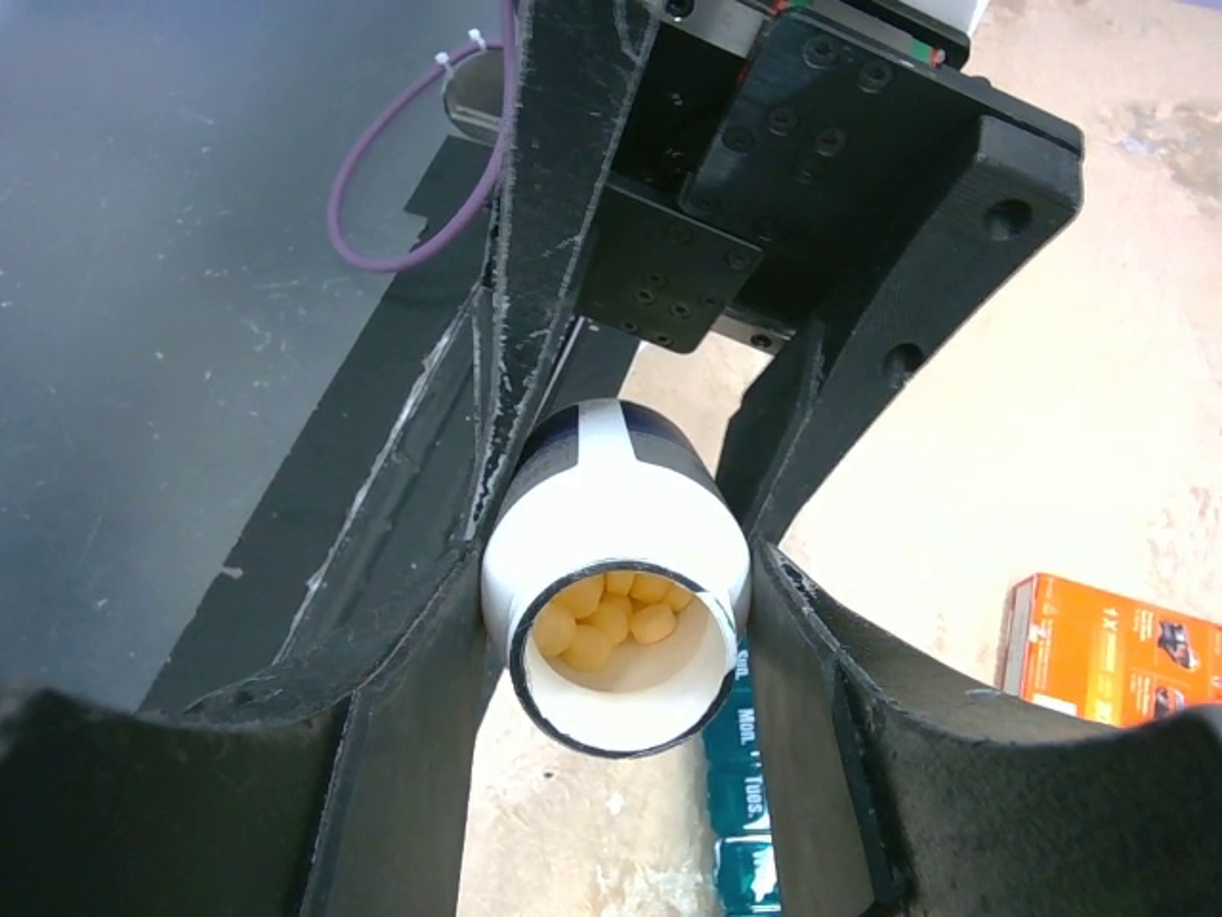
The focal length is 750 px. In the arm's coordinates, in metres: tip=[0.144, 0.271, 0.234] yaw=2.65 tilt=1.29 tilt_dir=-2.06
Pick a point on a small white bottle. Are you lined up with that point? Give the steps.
Small white bottle: pixel (613, 495)
Where the gripper would land if lowered vertically: (618, 560)
Offset right in the image ≈ -0.001 m
Offset up in the image ≈ 0.002 m
Image right, in the arm's axes = (cos(yaw), sin(yaw)) = (cos(2.65), sin(2.65)) = (-0.882, 0.472)
Image up, in the arm's axes = (-sin(yaw), cos(yaw)) = (-0.472, -0.882)
Move = offset right · image right + offset up · image up = -0.001 · (-0.882, 0.472) + 0.002 · (-0.472, -0.882) = (0.000, -0.002) m
New position = tip + move = (0.144, 0.271) + (0.000, -0.002) = (0.144, 0.269) m
Length of the move = √(0.000² + (-0.002)²) = 0.002 m
Lined up (within 0.02 m)? 0.002 < 0.02, so yes
